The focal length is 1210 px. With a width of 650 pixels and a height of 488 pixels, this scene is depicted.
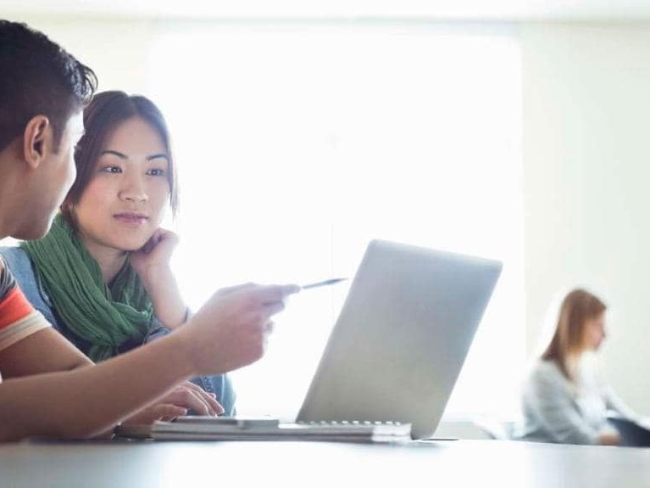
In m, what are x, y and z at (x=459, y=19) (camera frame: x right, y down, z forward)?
(0.73, -1.22, 6.55)

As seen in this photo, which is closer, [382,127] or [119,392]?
[119,392]

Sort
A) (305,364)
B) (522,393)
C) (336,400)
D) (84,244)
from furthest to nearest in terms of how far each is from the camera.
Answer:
(305,364), (522,393), (84,244), (336,400)

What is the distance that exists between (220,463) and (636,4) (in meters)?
5.92

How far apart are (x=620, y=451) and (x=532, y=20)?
5741mm

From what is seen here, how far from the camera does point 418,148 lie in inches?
253

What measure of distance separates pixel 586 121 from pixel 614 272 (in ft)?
2.75

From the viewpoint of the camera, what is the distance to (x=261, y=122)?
642 cm

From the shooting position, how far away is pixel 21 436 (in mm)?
1312

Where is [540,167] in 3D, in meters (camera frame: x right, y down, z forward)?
(1.17, -0.42, 6.58)

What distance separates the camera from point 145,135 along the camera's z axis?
2489 millimetres

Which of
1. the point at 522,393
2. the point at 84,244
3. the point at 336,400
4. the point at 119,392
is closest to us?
the point at 119,392

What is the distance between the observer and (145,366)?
1.38 meters

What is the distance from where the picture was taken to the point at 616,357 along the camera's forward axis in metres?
6.56

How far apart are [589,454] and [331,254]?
536 centimetres

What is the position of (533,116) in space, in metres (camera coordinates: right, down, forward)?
(1.14, -0.70, 6.59)

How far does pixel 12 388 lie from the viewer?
1.30m

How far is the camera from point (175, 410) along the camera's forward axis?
185 cm

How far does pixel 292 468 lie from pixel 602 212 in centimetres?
601

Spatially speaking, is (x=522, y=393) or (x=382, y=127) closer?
(x=522, y=393)

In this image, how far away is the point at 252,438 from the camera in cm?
146

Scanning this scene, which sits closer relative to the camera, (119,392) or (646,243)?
(119,392)

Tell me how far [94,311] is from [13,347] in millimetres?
543
